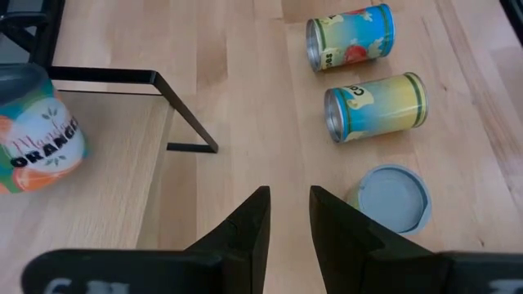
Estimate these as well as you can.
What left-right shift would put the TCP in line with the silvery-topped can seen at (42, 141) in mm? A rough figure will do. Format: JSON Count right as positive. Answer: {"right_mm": -138}
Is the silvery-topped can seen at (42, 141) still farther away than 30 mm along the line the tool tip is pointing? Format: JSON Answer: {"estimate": true}
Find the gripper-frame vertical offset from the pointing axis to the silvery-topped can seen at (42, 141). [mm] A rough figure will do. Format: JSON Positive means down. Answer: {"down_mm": -8}
